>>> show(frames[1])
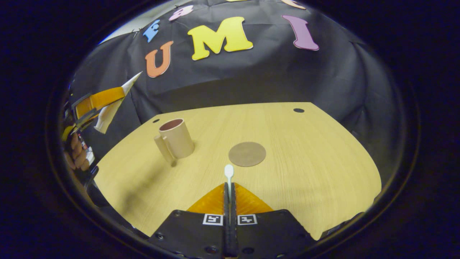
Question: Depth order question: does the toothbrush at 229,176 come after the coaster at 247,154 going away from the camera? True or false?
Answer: False

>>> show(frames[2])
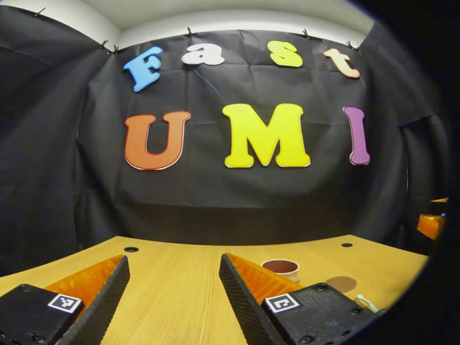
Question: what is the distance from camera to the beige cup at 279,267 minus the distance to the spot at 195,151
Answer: Around -35.3 cm

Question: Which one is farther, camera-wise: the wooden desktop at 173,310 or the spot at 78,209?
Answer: The spot at 78,209

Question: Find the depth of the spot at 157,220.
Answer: Around 67.1 cm

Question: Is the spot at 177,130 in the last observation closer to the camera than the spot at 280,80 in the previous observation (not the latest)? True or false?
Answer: False

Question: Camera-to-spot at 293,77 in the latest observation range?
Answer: Around 77.0 cm

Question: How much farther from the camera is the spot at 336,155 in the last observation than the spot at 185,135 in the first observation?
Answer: 41.8 cm

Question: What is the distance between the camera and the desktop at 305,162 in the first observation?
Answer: Around 21.5 cm

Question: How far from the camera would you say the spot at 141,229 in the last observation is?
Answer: Around 66.4 cm

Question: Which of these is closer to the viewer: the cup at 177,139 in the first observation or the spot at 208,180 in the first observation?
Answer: The spot at 208,180 in the first observation

